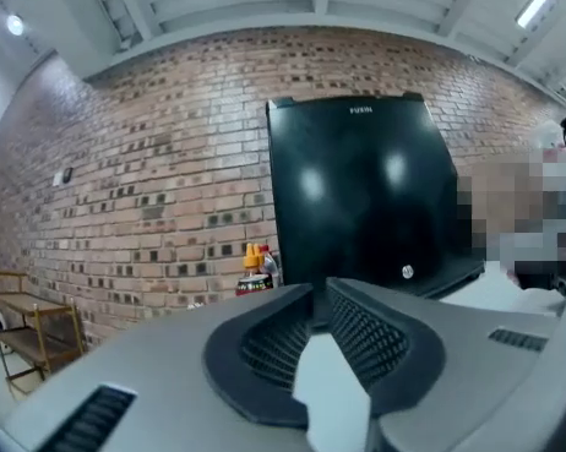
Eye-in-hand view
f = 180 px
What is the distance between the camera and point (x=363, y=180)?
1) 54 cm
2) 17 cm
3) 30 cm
3)
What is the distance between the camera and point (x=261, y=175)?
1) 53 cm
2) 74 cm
2)
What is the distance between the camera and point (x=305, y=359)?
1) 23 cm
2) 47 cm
1)
